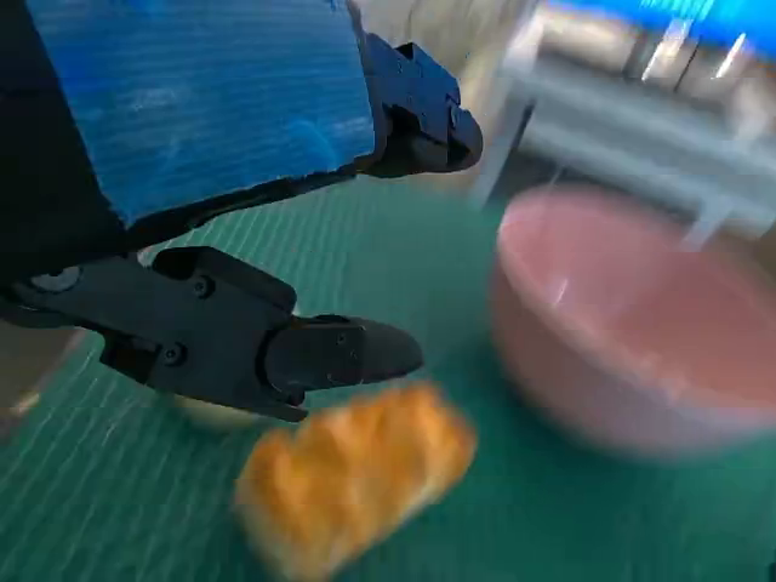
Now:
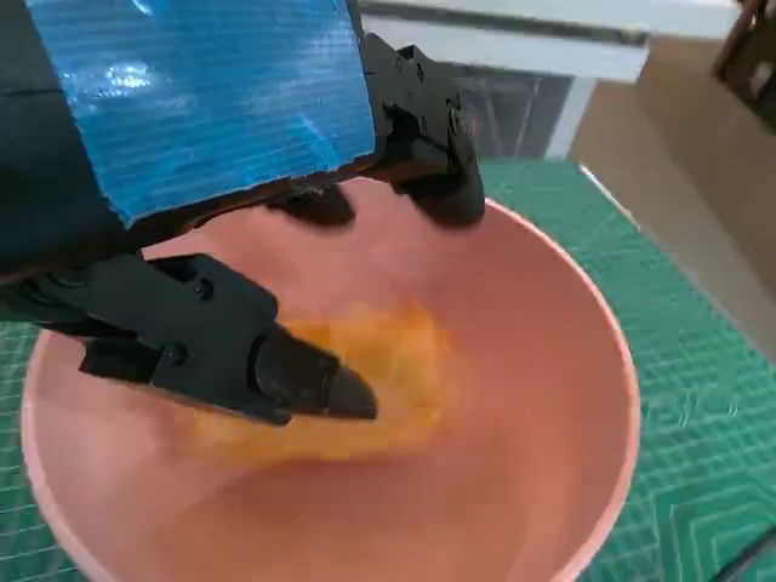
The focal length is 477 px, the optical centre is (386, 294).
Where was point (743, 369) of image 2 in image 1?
out of view
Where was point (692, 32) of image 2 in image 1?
out of view
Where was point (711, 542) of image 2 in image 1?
out of view
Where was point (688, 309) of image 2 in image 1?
out of view
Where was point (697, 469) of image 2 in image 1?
out of view
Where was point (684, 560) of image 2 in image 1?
out of view
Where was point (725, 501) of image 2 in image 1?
out of view
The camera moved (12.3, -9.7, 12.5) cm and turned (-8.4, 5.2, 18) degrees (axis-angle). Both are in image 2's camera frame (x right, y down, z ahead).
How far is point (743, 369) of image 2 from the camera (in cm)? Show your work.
Match in image 1: out of view, so can't triangulate
Estimated depth ≈ 29.0 cm
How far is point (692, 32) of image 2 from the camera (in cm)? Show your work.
Match in image 1: out of view, so can't triangulate
Estimated depth ≈ 70.6 cm
